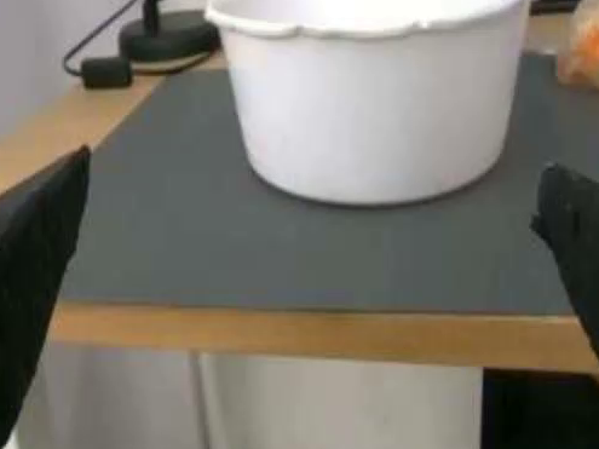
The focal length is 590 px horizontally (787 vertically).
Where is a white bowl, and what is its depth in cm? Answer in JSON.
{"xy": [374, 65], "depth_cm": 34.6}
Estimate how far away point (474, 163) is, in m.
0.39
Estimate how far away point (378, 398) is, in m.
1.14
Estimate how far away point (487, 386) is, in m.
1.10
